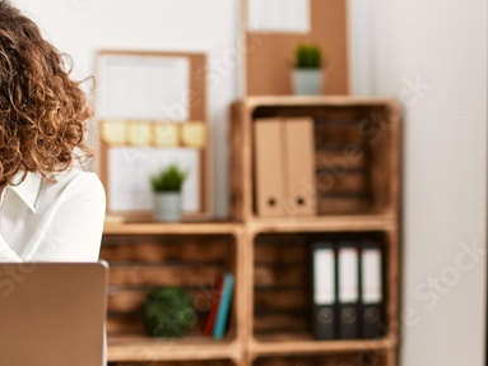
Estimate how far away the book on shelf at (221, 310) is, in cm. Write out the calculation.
Edges: (230, 273), (215, 339)
True span ≈ 25.2 cm
Span in the image = √((230 − 215)² + (339 − 273)²) = 68 px
Focal length ≈ 1060 px
Depth = focal length × true span ÷ span in the image = 1060 × 25.2 ÷ 68 = 392.8 cm
